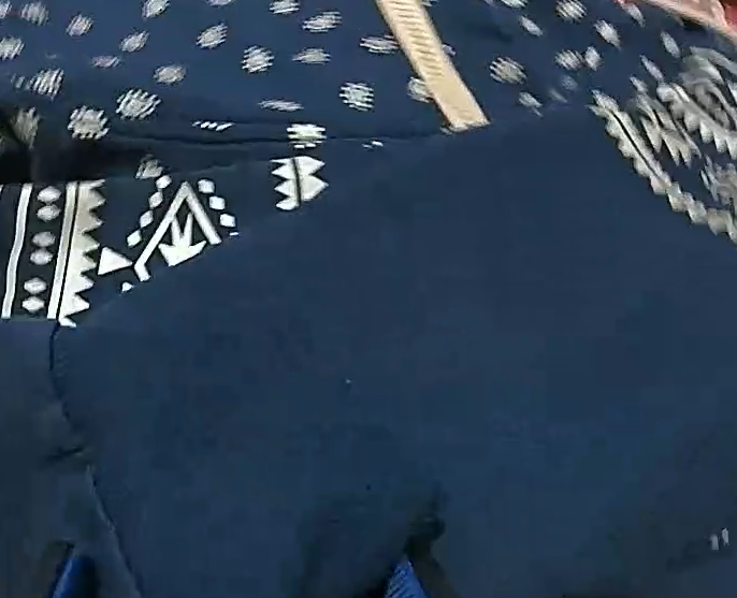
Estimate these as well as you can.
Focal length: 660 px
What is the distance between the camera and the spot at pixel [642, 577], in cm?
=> About 11.0 centimetres from the camera.
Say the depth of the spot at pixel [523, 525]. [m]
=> 0.119 metres, roughly.
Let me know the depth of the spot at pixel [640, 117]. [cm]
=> Looks like 22.9 centimetres.
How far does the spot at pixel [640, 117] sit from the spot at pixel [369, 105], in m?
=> roughly 0.106 metres
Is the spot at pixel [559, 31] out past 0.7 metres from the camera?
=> nope
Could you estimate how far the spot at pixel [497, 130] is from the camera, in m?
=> I'd say 0.196 metres.
